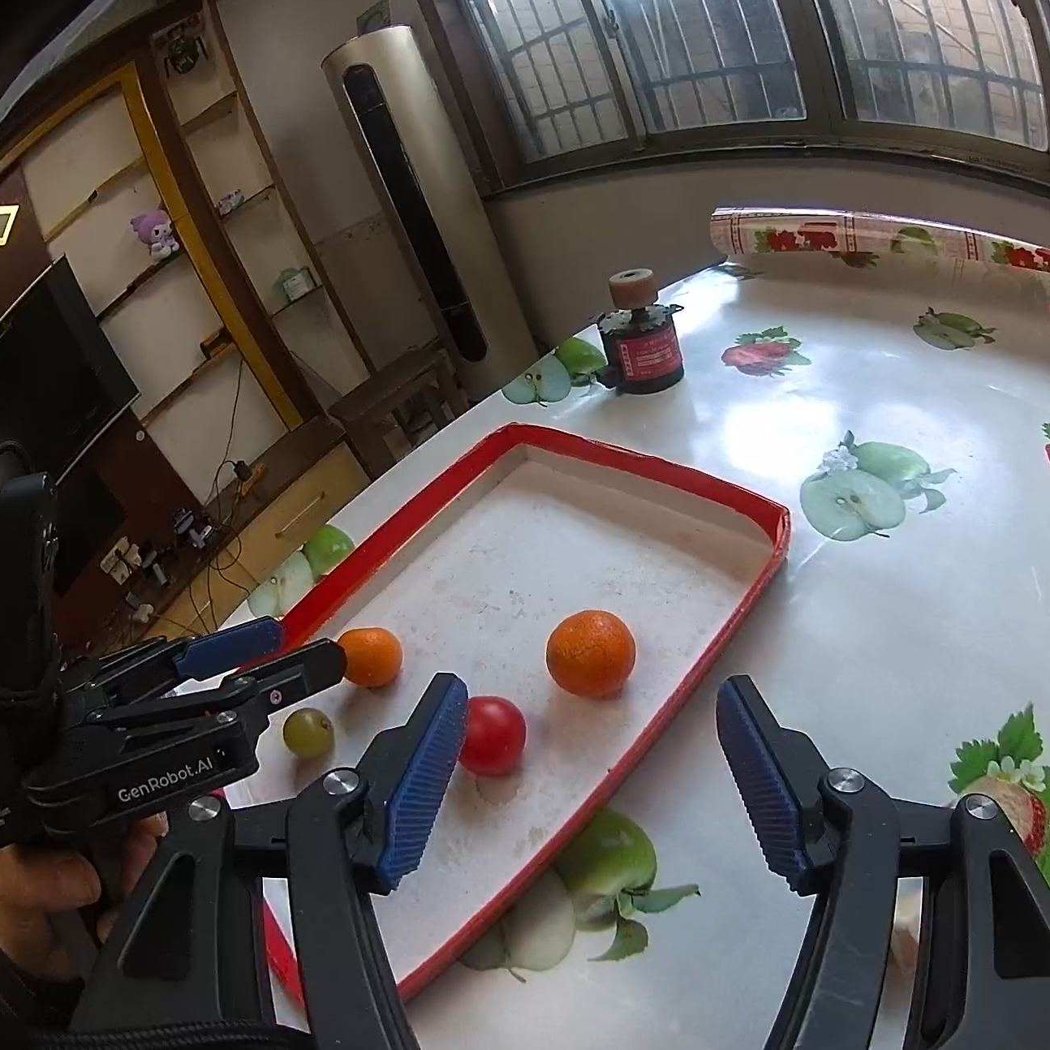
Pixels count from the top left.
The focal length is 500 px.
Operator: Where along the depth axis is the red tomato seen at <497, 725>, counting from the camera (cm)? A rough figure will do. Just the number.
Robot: 18
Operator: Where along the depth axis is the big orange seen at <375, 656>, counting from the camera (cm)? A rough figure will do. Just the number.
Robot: 23
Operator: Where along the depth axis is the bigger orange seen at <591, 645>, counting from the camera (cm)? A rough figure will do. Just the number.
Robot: 19
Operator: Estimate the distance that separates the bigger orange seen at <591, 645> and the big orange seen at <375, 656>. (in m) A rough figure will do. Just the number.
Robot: 0.11
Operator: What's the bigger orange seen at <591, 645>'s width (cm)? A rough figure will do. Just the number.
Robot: 4
